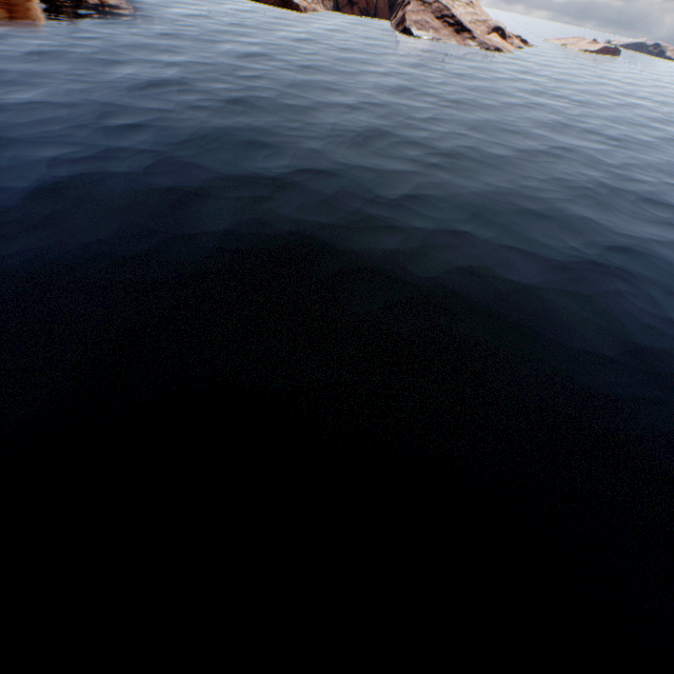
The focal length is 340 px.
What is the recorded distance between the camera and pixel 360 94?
38.3 meters

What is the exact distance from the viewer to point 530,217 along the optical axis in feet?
74.0

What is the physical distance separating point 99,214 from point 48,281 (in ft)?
16.6

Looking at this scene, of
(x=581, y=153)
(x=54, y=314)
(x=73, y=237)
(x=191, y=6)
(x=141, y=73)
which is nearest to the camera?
(x=54, y=314)

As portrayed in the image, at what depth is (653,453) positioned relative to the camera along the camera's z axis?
11.4 meters

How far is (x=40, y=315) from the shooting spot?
11727 mm

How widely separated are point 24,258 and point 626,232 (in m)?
33.8

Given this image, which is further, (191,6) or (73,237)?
(191,6)

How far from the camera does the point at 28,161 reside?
18.5m

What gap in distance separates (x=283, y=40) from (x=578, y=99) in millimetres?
49429

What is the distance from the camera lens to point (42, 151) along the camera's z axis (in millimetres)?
19484

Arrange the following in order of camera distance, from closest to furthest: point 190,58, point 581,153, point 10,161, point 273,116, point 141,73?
point 10,161 → point 273,116 → point 141,73 → point 581,153 → point 190,58

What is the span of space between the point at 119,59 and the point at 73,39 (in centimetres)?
867

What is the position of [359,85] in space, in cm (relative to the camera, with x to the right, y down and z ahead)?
(276, -3063, 4109)

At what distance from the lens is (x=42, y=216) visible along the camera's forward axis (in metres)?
15.5

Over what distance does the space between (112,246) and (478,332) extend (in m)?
16.2

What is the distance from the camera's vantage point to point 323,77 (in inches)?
1635

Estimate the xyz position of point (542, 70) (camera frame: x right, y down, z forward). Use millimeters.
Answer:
(45744, -59315, 74875)

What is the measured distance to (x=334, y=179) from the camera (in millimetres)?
22266

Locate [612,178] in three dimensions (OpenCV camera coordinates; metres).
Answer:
(24.85, -14.30, 30.41)

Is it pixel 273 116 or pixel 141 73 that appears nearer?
pixel 273 116

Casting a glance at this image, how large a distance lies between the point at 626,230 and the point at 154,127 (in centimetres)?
3375

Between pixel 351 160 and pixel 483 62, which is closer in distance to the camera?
pixel 351 160
